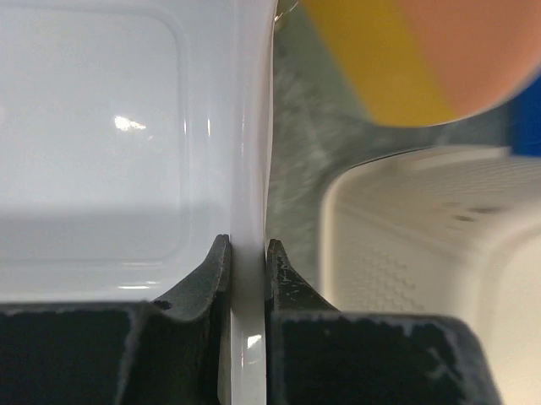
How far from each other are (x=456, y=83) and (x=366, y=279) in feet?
0.557

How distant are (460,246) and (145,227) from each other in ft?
0.741

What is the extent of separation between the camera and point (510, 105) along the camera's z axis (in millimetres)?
387

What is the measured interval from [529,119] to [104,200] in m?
0.455

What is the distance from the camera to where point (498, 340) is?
7.38 inches

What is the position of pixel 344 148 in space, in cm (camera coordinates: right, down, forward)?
(7.9, -6.0, 35.1)

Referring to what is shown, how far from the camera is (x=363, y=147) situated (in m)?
0.356

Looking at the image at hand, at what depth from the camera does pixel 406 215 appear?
23.1 cm

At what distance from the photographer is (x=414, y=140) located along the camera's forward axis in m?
0.369

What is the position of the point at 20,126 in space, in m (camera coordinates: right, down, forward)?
(-0.184, -0.058, 0.242)

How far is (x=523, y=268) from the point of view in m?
0.181

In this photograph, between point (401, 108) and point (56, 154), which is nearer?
point (401, 108)

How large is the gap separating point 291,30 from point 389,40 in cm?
10.4

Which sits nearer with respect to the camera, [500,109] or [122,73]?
[122,73]

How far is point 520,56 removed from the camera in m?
0.127

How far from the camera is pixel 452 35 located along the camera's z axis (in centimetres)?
14.2

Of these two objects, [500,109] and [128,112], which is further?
[500,109]
